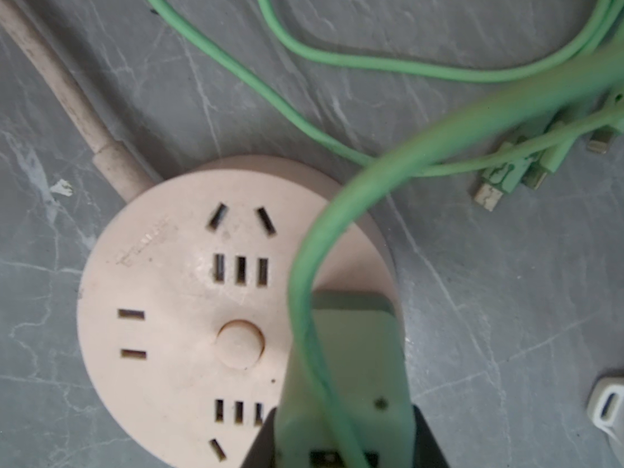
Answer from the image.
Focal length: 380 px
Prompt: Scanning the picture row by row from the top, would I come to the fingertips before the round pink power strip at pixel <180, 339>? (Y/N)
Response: N

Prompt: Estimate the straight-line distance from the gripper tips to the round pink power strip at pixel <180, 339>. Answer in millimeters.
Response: 56 mm

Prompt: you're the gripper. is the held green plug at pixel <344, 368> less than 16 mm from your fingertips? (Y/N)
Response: N

